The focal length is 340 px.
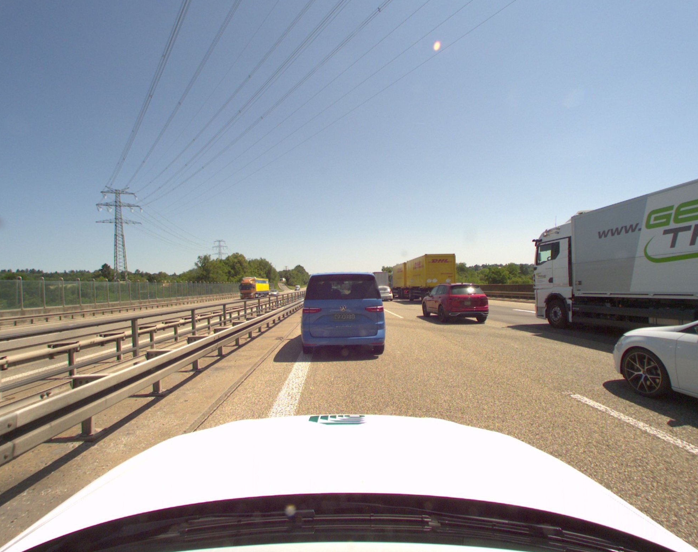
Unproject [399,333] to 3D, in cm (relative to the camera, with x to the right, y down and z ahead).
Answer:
(164, 185, 1131)

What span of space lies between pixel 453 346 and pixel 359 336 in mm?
2695

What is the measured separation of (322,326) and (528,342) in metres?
5.59

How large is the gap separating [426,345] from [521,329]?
4.60 m

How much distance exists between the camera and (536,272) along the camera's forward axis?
523 inches

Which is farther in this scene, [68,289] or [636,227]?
[68,289]

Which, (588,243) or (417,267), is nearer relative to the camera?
(588,243)

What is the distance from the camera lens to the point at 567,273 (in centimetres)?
1158

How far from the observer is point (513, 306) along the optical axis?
2315 centimetres

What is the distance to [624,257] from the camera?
30.6 ft

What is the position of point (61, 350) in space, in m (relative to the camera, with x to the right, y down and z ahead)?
(-4.81, 1.22, 5.47)

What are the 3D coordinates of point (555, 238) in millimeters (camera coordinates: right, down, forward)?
(7079, -1244, 12233)

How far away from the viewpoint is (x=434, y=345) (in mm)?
8802

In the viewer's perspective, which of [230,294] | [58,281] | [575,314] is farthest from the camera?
[230,294]

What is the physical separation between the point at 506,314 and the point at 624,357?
1295cm

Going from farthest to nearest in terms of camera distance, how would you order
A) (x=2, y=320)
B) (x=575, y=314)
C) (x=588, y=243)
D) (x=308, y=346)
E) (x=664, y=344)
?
(x=2, y=320) > (x=575, y=314) > (x=588, y=243) > (x=308, y=346) > (x=664, y=344)

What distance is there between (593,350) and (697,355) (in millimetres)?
4073

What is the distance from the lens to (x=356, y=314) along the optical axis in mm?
7297

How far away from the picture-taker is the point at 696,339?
414 centimetres

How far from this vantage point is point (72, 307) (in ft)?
97.9

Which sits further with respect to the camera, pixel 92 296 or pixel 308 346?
pixel 92 296

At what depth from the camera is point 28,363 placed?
17.3 ft

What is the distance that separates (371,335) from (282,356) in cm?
205
